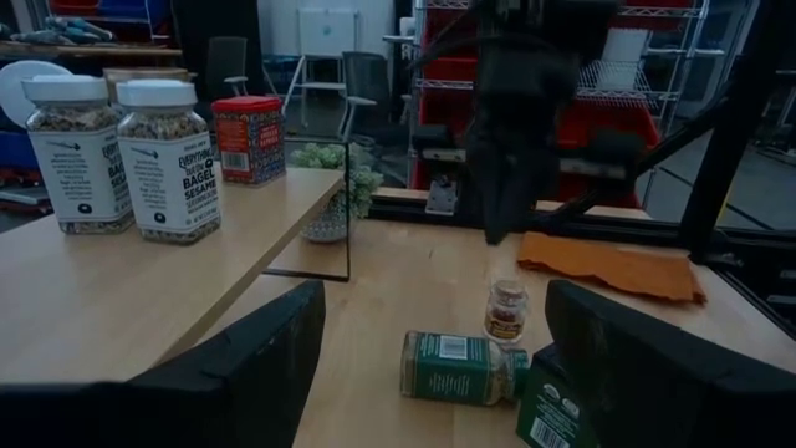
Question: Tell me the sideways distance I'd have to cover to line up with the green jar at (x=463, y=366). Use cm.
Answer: To line the gripper up with the green jar at (x=463, y=366), it needs to move 4.1 cm right.

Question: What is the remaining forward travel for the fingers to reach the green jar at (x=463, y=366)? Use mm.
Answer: Along the tool axis, the green jar at (x=463, y=366) sits beyond the tool tip by 178 mm.

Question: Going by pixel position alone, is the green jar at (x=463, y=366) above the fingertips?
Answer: No.

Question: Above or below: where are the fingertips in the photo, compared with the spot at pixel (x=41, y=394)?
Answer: In the photo, the fingertips are above the spot at pixel (x=41, y=394).

